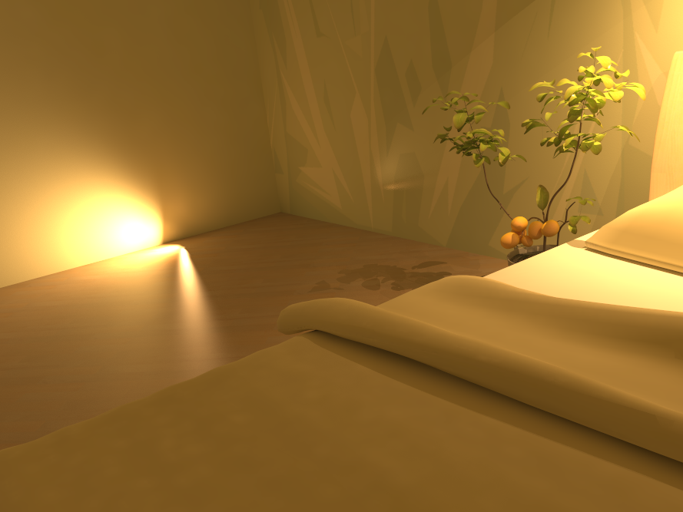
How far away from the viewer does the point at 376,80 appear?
11.8 ft

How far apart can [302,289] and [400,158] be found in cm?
95

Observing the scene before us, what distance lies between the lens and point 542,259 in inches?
77.5

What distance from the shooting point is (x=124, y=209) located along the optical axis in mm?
4111

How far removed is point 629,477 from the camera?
3.08 feet

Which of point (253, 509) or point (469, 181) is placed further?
point (469, 181)

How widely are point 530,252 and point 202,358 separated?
1.28m

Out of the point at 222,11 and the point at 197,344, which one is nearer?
the point at 197,344

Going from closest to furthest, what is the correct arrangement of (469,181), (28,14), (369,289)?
(369,289), (469,181), (28,14)

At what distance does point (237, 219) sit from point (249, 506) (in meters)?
3.71

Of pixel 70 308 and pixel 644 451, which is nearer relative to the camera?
pixel 644 451

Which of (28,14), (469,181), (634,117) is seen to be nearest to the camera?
(634,117)

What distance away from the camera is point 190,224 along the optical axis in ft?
14.4

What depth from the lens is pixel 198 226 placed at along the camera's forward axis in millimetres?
4422

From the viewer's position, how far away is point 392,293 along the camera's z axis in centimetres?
295

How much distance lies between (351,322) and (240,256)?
245cm

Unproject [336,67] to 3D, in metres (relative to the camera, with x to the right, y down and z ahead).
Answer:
(-0.03, -1.07, 3.84)

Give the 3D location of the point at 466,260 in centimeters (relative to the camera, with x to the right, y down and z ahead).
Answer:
(60, 2, 326)

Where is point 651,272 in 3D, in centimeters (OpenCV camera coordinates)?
(80, 4, 177)

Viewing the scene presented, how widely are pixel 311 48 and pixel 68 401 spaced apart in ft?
8.20

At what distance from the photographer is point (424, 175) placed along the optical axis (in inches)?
138

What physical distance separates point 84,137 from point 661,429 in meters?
3.64

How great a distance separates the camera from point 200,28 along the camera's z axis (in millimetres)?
4207
